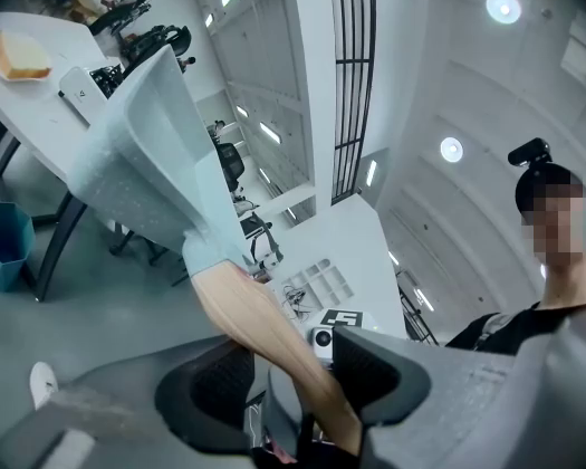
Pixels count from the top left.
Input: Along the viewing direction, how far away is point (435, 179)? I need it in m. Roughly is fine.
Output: That's 3.67 m.
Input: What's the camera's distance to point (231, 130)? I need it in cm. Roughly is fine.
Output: Estimated at 557 cm.
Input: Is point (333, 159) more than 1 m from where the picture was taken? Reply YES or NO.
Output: YES
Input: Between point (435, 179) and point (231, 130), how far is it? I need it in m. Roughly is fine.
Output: Estimated: 6.85 m.
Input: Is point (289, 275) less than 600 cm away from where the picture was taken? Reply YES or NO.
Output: YES
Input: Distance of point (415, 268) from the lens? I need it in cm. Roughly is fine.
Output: Its depth is about 566 cm.
